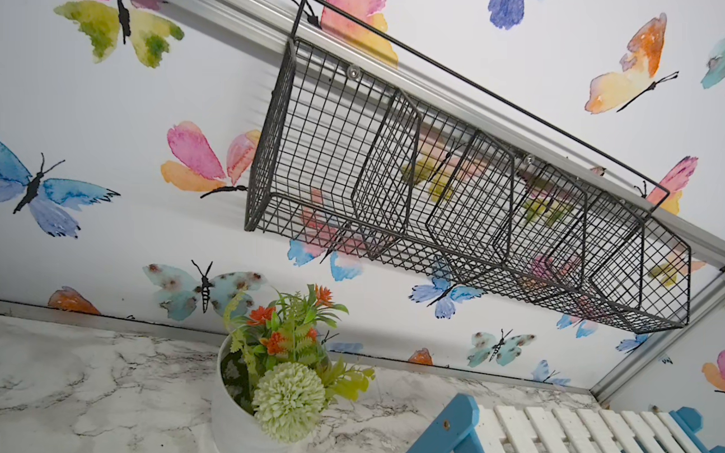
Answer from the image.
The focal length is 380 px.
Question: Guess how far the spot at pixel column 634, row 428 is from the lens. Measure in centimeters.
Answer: 31.4 cm.

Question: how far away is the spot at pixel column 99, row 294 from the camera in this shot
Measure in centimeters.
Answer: 49.1 cm.

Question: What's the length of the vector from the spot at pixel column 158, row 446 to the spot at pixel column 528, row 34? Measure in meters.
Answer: 0.581 m.

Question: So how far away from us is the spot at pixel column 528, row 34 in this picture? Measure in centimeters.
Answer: 42.7 cm.

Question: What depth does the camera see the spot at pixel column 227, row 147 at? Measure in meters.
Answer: 0.427 m.

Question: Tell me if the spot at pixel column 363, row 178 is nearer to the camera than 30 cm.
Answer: No.

